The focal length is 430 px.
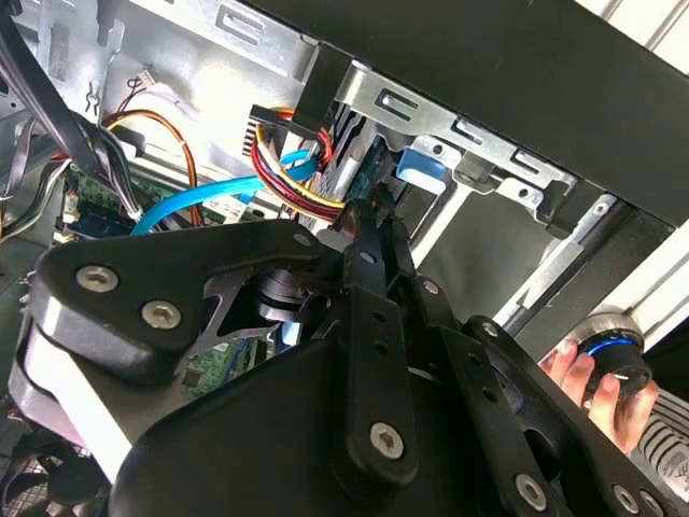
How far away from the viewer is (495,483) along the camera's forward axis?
0.065 metres

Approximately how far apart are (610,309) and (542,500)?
0.395 m

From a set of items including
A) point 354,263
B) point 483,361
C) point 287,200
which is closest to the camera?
point 483,361

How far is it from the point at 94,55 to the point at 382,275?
19.5 centimetres

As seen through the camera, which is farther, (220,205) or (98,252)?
(220,205)

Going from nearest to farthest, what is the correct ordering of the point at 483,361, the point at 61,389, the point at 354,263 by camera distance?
the point at 61,389 < the point at 483,361 < the point at 354,263

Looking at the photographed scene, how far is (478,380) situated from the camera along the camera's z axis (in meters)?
0.088

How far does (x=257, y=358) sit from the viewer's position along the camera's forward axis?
335 millimetres

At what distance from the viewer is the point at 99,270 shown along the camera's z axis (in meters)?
0.072

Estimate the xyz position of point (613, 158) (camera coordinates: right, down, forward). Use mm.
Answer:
(81, -29, 127)

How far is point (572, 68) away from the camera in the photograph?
0.113 m

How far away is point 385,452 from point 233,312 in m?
0.056

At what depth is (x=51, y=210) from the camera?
0.312 meters

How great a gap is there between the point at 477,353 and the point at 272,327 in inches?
1.97

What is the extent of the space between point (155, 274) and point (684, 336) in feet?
2.585

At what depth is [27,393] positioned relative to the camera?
74 millimetres

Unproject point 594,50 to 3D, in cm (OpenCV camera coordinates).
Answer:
(6.6, -5.4, 11.0)

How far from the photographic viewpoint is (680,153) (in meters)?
0.127

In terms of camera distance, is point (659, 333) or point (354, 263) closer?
point (354, 263)

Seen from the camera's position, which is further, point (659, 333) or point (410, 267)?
point (659, 333)

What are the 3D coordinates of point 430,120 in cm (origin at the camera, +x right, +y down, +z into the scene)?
(2.6, -4.0, 12.4)

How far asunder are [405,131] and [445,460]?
3.53 inches

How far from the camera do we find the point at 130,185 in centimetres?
22.7
